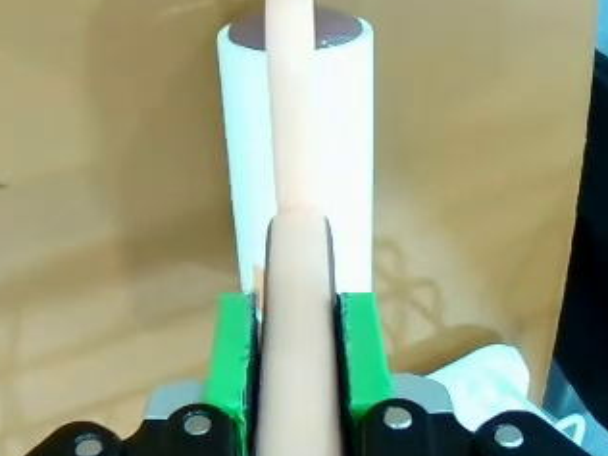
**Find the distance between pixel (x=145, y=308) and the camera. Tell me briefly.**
25.9 centimetres, roughly.

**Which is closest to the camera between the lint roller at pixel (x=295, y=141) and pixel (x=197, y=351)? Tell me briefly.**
Looks like the lint roller at pixel (x=295, y=141).

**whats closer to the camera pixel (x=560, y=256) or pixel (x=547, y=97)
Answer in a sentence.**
Pixel (x=547, y=97) is nearer the lens.

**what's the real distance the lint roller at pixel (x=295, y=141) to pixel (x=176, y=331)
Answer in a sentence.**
They're about 13.9 centimetres apart.

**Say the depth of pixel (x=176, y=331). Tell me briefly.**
About 27.0 centimetres.

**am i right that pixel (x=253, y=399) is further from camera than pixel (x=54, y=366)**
nope

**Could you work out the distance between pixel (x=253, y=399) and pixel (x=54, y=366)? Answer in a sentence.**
I get 15.6 centimetres.

